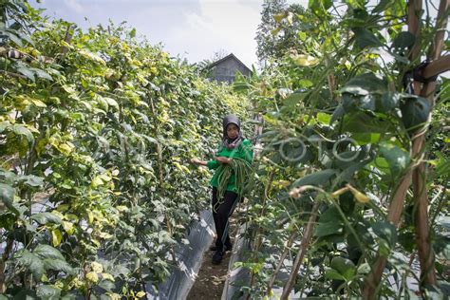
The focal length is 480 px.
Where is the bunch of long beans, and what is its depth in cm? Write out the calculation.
Pixel: (240, 178)
Opposite edges: (214, 208), (246, 160)
Apparent size = √((246 − 214)² + (208 − 160)²) = 58 px
Physical size ≈ 57.2 cm
Distance from the camera = focal length × physical size / apparent size = 480 × 57.2 / 58 = 473.4 cm
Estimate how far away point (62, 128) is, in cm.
307.8
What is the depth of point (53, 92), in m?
3.051
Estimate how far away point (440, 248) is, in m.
2.237
